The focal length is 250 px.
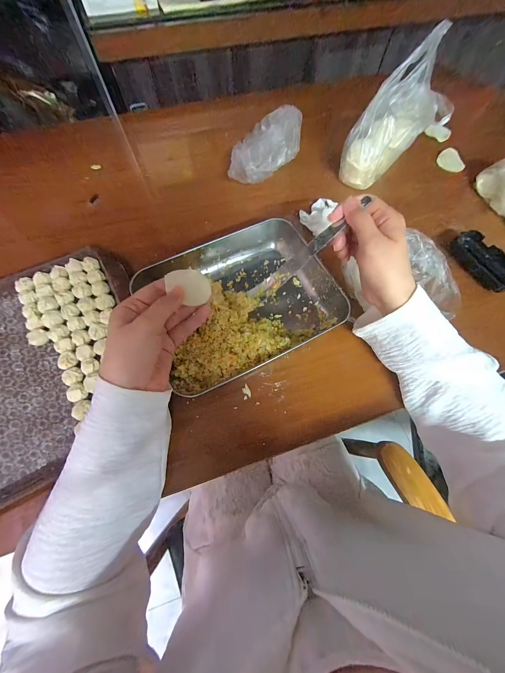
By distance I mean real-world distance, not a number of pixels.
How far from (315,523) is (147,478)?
0.24 meters

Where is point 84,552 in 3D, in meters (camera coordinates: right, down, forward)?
(-0.148, 0.190, 0.222)

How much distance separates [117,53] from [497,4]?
3.433ft

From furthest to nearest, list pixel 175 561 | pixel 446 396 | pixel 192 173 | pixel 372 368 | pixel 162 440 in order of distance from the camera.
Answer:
pixel 192 173, pixel 175 561, pixel 372 368, pixel 446 396, pixel 162 440

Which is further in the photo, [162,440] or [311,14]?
[311,14]

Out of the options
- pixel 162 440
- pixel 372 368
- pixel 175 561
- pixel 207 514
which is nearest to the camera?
pixel 162 440

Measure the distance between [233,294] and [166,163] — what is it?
2.093ft

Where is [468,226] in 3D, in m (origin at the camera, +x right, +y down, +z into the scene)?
(0.399, -0.203, 0.465)

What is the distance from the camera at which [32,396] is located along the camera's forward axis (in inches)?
12.72

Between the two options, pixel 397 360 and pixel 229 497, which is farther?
pixel 229 497

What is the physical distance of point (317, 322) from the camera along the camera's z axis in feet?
1.20

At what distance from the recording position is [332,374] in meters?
0.34

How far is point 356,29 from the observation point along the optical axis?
0.65m

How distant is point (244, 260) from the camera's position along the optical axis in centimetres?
40.9

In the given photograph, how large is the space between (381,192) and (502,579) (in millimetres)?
570

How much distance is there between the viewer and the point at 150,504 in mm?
268

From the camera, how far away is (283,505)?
16.65 inches

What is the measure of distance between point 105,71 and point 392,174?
0.68 metres

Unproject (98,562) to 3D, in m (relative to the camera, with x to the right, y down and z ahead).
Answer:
(-0.140, 0.205, 0.229)

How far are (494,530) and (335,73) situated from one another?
3.434 ft

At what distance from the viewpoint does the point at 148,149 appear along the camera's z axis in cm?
71.4

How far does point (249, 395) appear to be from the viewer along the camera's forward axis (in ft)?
1.09

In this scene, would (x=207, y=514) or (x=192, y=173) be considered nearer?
(x=207, y=514)
